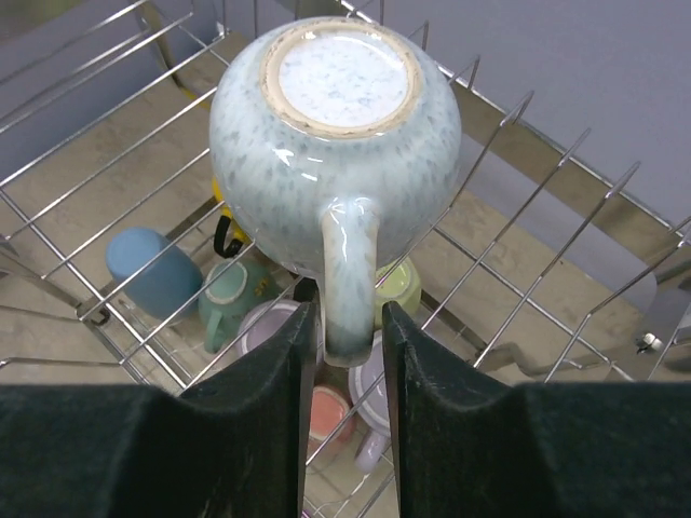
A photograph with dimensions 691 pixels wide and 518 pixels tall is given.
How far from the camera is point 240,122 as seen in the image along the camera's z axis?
0.432 feet

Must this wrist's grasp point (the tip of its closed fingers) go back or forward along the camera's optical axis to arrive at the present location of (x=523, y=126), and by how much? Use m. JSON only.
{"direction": "forward", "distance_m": 0.050}

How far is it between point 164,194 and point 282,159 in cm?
52.9

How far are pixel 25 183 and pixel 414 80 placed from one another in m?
0.655

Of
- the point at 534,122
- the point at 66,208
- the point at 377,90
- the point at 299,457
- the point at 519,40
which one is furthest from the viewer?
the point at 66,208

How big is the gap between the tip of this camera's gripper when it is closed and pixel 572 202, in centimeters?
13.5

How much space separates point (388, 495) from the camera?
18.36 inches

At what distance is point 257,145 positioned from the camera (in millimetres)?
128

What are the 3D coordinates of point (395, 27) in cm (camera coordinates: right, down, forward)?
(5.1, -28.2, 50.0)

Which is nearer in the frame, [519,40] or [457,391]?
[457,391]

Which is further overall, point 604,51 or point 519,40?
point 519,40

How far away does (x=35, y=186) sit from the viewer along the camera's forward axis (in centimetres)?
58.2

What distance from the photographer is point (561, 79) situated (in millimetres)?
411

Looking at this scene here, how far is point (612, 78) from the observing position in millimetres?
379

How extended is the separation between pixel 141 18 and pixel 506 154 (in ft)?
0.920

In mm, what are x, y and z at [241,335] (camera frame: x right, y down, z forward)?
(-102, 64, 386)

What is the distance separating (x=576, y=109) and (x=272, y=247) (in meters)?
0.403

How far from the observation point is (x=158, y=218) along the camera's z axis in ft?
1.890

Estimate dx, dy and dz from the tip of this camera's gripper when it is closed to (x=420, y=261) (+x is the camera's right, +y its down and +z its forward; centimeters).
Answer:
(9.4, -2.0, 43.1)

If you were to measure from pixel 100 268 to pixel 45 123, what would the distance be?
9.07 inches

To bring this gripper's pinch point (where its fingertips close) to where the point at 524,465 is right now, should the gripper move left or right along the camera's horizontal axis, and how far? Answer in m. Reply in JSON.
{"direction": "right", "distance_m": 0.016}

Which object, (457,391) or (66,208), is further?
(66,208)

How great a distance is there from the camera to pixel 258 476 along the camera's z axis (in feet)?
0.208

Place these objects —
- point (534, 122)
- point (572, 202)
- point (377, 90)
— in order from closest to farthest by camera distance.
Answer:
point (377, 90)
point (572, 202)
point (534, 122)

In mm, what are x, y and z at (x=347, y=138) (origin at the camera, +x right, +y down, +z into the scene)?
(-2, -37, 125)

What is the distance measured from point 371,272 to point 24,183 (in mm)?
661

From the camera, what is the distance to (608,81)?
38.3 centimetres
